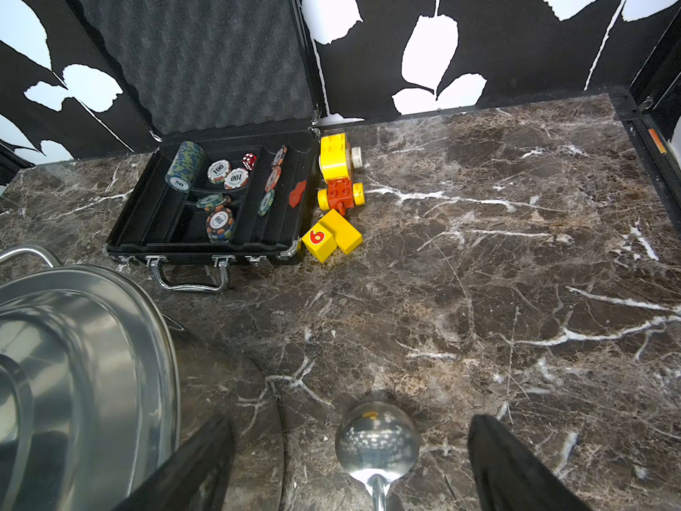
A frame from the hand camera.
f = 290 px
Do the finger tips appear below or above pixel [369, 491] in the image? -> The finger tips appear above pixel [369, 491] in the image.
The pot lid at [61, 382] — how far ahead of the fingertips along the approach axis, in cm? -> 4.5 cm ahead.
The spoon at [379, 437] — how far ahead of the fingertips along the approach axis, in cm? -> 9.3 cm ahead.
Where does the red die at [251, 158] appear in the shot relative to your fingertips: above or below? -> In the shot, the red die at [251, 158] is above the fingertips.
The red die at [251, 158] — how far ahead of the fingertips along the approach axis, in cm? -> 39.6 cm ahead.
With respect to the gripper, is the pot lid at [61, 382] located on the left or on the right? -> Easy: left.
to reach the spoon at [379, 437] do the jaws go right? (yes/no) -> Yes.
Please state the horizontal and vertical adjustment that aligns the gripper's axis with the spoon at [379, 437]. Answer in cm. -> The alignment correction needed for the spoon at [379, 437] in gripper coordinates is 2.5 cm to the right and 14.4 cm down.
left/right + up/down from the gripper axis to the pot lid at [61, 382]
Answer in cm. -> Move 15.3 cm to the left and 3.3 cm down.
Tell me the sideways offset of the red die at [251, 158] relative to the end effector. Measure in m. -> Close to 0.152 m to the left.
